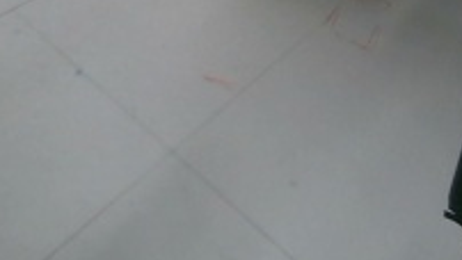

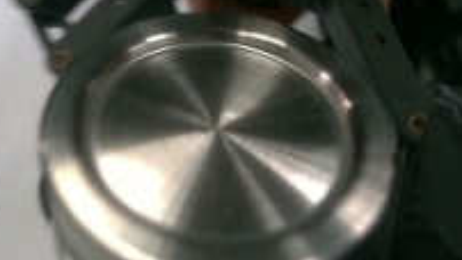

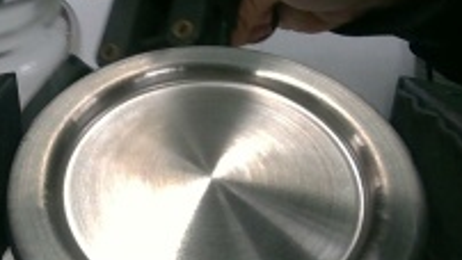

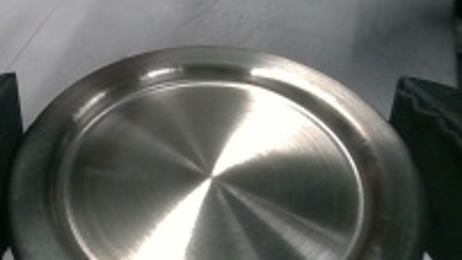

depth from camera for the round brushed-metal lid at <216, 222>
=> Roughly 8.2 cm
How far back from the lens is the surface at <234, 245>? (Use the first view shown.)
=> Roughly 17.2 cm
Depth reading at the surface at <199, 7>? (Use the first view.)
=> Roughly 23.4 cm
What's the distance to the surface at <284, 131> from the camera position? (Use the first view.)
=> Roughly 20.8 cm
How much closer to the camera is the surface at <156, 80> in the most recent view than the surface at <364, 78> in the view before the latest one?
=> 25.5 cm
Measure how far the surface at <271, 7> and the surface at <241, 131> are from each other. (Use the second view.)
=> Roughly 7.4 cm
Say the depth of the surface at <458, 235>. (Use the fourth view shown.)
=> Roughly 8.9 cm
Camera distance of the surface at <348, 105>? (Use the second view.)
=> Roughly 11.0 cm
